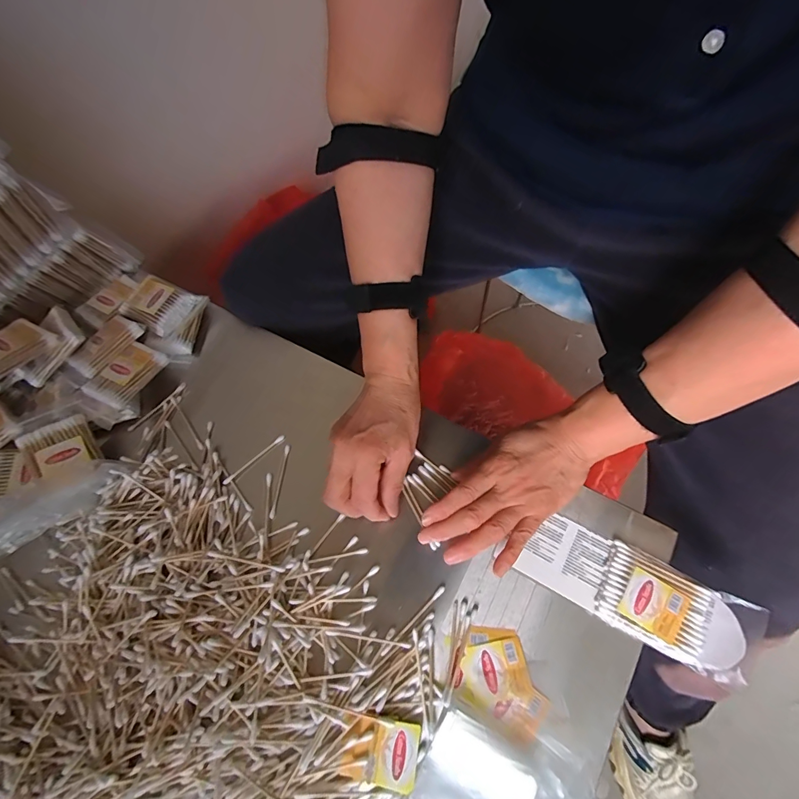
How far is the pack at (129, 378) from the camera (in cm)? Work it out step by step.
Opposite edges: (98, 401), (155, 350)
Physical span ≈ 8.0 cm
Span in pixels = √((155 - 98)² + (401 - 350)²) = 76 px
Focal length ≈ 410 px
Depth = focal length × physical span / span in pixels = 410 × 8.0 / 76 = 43.2 cm
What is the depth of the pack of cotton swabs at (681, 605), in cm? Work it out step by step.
Opposite edges: (602, 574), (753, 647)
Physical span ≈ 13.3 cm
Span in pixels = √((753 - 602)² + (647 - 574)²) = 168 px
Depth = focal length × physical span / span in pixels = 410 × 13.3 / 168 = 32.5 cm
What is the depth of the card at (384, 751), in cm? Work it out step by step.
Opposite edges: (342, 750), (418, 763)
Physical span ≈ 5.6 cm
Span in pixels = √((418 - 342)² + (763 - 750)²) = 77 px
Depth = focal length × physical span / span in pixels = 410 × 5.6 / 77 = 29.8 cm
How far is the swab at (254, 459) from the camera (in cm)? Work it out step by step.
Opposite edges: (226, 482), (284, 437)
Physical span ≈ 7.3 cm
Span in pixels = √((284 - 226)² + (482 - 437)²) = 73 px
Depth = focal length × physical span / span in pixels = 410 × 7.3 / 73 = 41.0 cm
